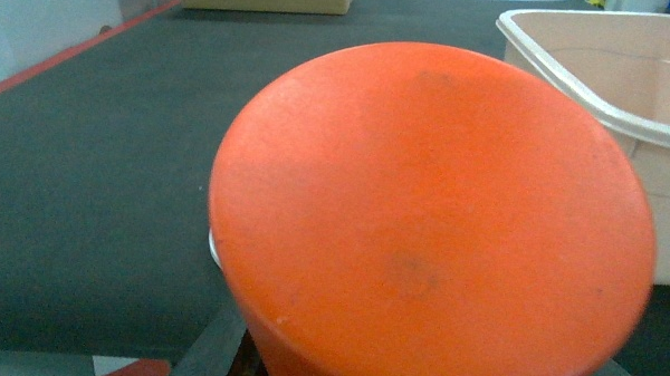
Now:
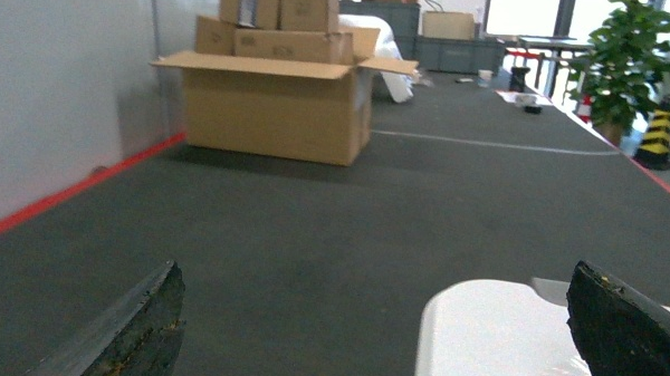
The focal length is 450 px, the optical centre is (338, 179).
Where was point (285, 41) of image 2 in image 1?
out of view
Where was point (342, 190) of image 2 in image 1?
[347, 28]
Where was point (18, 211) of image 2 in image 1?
[51, 57]
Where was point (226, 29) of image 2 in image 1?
out of view
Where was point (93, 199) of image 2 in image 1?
[119, 45]
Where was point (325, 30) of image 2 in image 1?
out of view
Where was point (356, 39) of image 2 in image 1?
out of view
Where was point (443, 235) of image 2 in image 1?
hidden
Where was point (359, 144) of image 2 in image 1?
out of view
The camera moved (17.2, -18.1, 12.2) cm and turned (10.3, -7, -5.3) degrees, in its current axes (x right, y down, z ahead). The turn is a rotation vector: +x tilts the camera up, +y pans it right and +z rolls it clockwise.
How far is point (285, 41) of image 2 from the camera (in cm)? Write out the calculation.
Match in image 1: out of view, so can't triangulate
Depth by eye ≈ 109.2 cm
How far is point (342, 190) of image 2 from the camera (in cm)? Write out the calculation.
Match in image 1: (347, 28)
Lens distortion: small
With the camera's turn undone = (347, 28) rotated by (-10.3, 7, 5.3) degrees = (411, 116)
Parallax in y = 116 − 190 = -74 px
Pixels from centre = 116 − 179 = -63 px
Depth = (focal length × move down − pixels from centre × move ahead) ÷ parallax = (450 × (-18.1) − (-63) × 12.2) ÷ (-74) = (-8145 − (-768.6)) ÷ (-74) = -7376.4 ÷ (-74) = 99.7 cm
